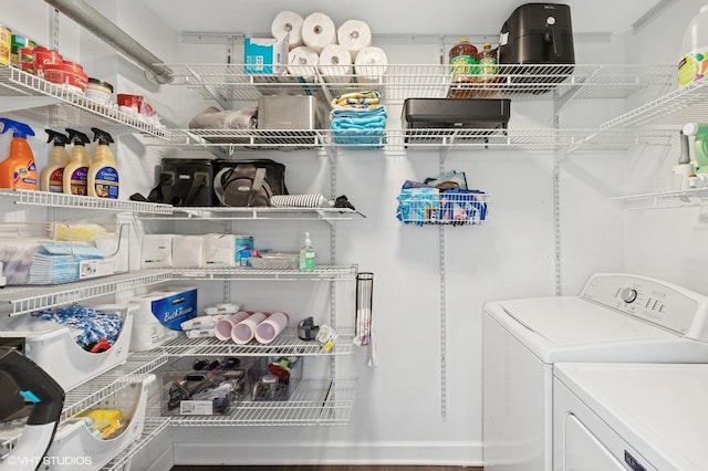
Any idea how wide the cleaning product bottle near [103, 168] is?
0.3 ft
Any idea how wide the cardboard box near [266, 55] is?
A) 0.6 ft
B) 0.2 ft
C) 0.1 ft
D) 0.3 ft
A
Judging true size rather than image size, which is larger, the black electronics case near [456, 113] or the cleaning product bottle near [103, 168]?
A) the black electronics case
B) the cleaning product bottle
A
If you stretched a string from the cardboard box near [266, 55] straight to the black electronics case near [456, 113], how long would it be?
A) 1.2 ft
B) 2.7 ft
C) 0.6 ft
B
Who's farther from the camera here, the cardboard box near [266, 55] or the cleaning product bottle near [103, 168]?
A) the cleaning product bottle
B) the cardboard box
B
